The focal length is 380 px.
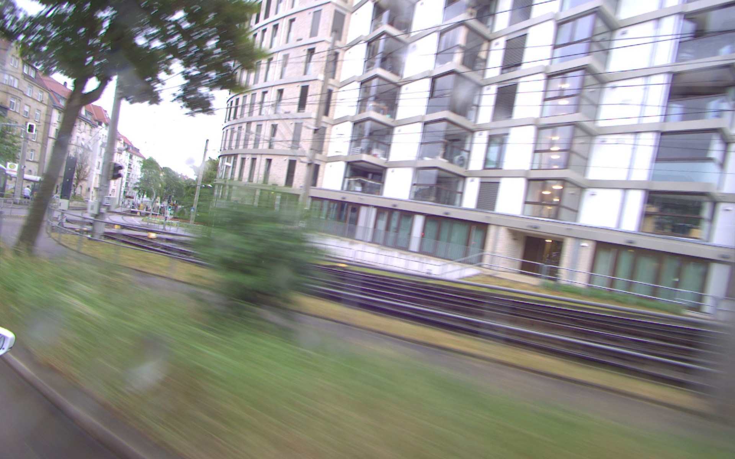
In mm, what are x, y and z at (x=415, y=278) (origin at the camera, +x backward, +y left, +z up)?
(-17270, -2121, -1699)

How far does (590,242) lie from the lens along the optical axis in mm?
19068

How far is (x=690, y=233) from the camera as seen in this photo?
17.6 meters

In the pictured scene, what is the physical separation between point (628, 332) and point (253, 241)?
35.6 ft

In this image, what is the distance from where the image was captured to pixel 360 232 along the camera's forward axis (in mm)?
25752

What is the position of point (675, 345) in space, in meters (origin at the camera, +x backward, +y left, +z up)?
(-8.36, -6.77, -2.25)

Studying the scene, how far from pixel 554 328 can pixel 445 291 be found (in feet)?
14.2

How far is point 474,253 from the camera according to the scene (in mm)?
19731

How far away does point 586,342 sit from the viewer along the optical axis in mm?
7433

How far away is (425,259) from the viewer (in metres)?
20.9

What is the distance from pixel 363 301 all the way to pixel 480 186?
17.4m

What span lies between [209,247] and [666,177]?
2237 centimetres

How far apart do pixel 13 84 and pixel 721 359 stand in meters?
83.0

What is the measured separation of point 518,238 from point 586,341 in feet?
49.3

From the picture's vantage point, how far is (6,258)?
468 cm

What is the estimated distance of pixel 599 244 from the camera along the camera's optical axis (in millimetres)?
18962

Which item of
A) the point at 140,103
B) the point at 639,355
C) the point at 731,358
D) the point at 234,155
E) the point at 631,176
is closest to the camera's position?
the point at 731,358

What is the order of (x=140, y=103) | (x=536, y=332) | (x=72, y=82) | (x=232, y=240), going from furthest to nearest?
(x=140, y=103) → (x=536, y=332) → (x=72, y=82) → (x=232, y=240)

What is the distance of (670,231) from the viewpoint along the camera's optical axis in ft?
61.0

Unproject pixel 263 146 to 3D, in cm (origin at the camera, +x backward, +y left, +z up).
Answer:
(-3256, 908, 775)

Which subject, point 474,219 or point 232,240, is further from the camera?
point 474,219

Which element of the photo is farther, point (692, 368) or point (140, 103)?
point (140, 103)
